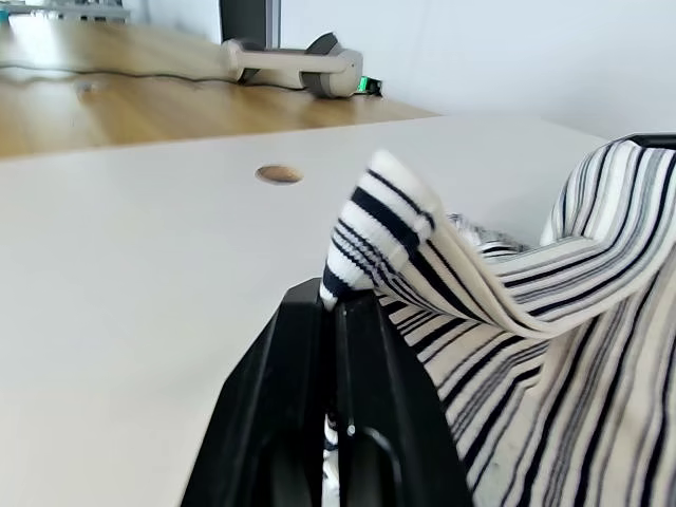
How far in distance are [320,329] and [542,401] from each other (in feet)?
0.41

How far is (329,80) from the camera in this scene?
0.64 m

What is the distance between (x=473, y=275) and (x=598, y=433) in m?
0.11

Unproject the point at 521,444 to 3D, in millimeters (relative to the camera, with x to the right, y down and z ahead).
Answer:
(72, 69, 128)

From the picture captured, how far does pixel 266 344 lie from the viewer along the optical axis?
0.211 ft

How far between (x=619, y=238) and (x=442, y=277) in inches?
6.19

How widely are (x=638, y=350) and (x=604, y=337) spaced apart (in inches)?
0.75

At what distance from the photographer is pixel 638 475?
5.04 inches

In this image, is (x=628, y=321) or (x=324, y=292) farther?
(x=628, y=321)

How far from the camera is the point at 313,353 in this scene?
0.06m

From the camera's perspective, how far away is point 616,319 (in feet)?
0.59

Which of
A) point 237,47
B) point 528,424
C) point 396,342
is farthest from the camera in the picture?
point 237,47

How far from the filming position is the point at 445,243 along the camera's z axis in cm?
7.9

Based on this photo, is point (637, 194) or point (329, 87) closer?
point (637, 194)

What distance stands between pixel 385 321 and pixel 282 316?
0.02 m

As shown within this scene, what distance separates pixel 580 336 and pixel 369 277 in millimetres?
156

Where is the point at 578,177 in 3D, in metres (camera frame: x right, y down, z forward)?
(0.145, -0.057, 0.195)

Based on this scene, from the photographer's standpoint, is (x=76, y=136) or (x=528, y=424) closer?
(x=528, y=424)

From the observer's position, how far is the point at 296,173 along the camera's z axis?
0.32 meters

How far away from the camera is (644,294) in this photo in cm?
18.3

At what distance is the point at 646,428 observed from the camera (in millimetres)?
142

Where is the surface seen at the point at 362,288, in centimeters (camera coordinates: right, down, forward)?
(0.5, 0.4, 7.4)

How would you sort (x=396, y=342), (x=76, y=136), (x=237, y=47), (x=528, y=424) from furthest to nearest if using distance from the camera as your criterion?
(x=237, y=47)
(x=76, y=136)
(x=528, y=424)
(x=396, y=342)
